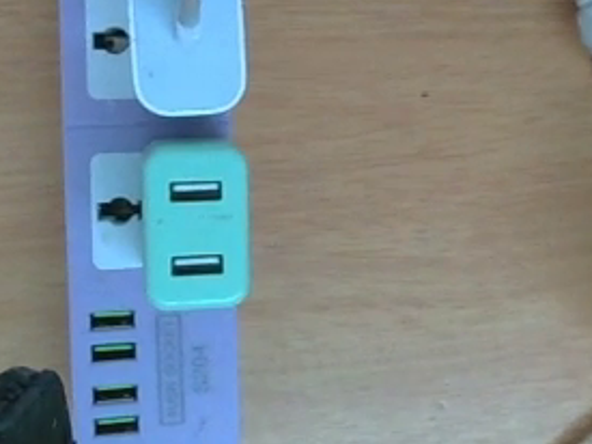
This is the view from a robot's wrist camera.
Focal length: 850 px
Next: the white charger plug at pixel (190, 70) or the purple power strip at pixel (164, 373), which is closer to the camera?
white charger plug
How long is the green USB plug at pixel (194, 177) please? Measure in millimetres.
41
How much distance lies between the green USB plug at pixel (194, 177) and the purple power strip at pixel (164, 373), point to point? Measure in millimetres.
77
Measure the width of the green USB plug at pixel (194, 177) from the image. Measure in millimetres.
25
